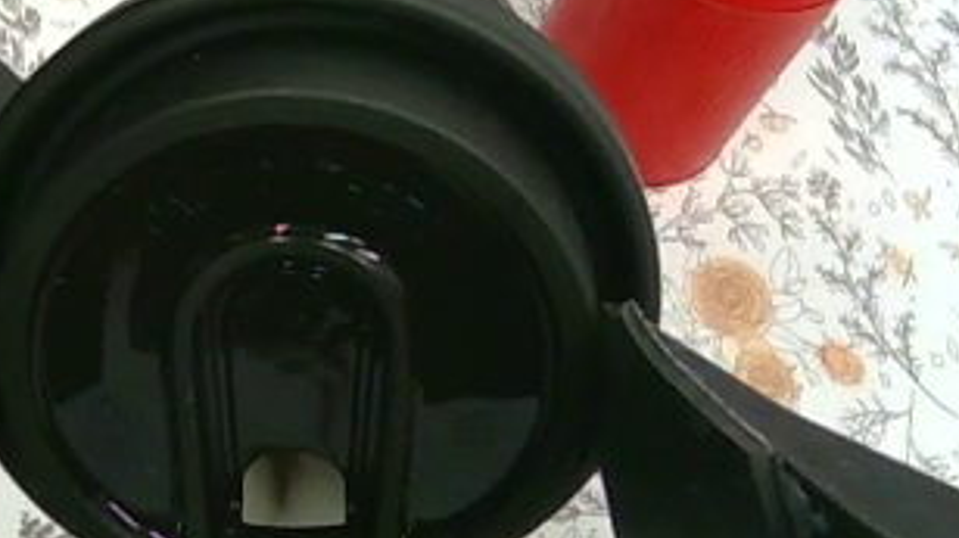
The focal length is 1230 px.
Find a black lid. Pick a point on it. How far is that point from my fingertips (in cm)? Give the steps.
Where the fingertips would meet: pixel (288, 345), depth ≈ 14.9 cm
Black lid: pixel (303, 234), depth ≈ 13.6 cm
Ahead = object depth − fingertip depth = 13.6 − 14.9 = -1.3 cm
Right of the fingertips ≈ 0.2 cm
Down from the fingertips ≈ -1.4 cm
Straight-line distance = √(ahead² + right² + down²) = √((-1.3)² + 0.2² + (-1.4)²) = 1.9 cm
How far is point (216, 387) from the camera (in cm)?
14.5
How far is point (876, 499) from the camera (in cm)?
9.0
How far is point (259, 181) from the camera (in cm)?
13.6
